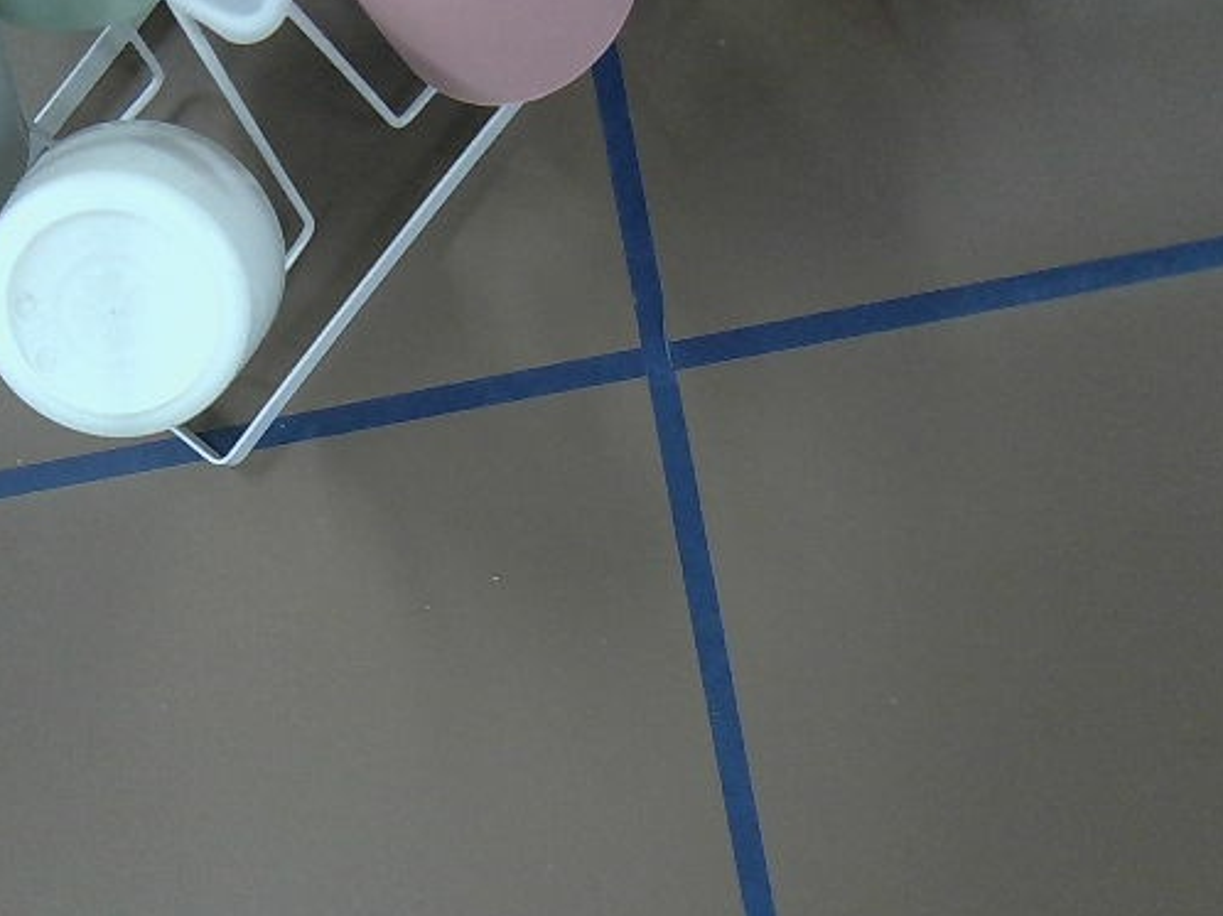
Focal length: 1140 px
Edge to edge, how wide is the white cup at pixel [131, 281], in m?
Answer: 0.057
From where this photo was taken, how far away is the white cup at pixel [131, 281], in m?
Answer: 0.239
